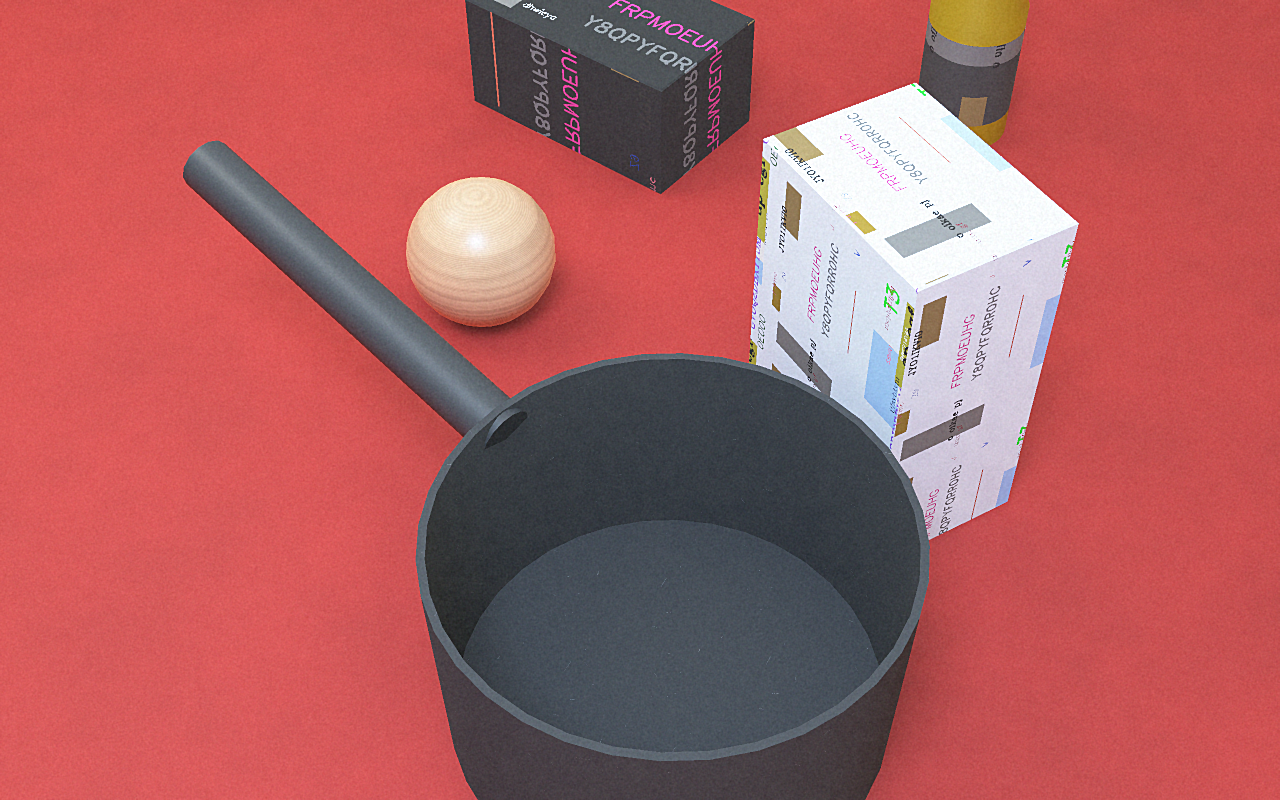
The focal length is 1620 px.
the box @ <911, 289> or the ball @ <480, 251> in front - the box
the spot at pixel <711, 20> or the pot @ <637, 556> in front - the pot @ <637, 556>
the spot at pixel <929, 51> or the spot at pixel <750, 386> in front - the spot at pixel <750, 386>
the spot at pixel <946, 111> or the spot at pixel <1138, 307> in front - the spot at pixel <946, 111>
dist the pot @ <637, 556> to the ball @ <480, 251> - 15 cm
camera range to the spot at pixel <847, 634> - 62 cm
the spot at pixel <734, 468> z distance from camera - 63 cm
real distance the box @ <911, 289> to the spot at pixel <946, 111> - 10 cm
